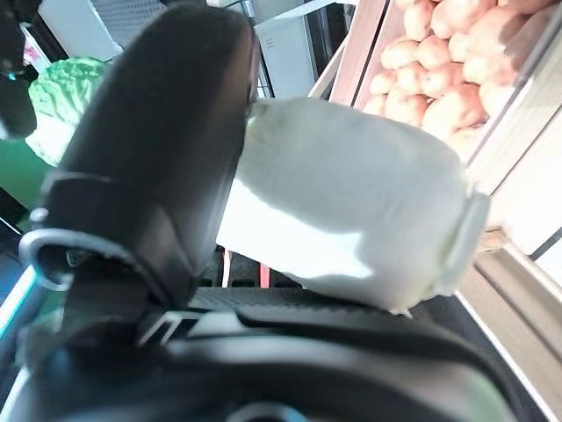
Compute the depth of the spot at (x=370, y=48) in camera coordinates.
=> around 56.0 centimeters
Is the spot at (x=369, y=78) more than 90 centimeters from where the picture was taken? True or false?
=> false
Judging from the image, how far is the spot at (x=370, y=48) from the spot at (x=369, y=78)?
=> around 5.7 centimeters
